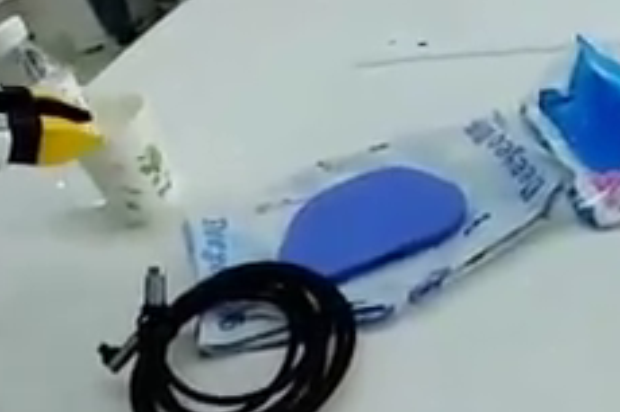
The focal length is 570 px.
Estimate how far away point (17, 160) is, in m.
0.325
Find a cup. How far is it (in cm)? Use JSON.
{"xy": [130, 176], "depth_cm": 41.0}
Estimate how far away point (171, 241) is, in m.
0.397
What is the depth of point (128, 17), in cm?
355.1
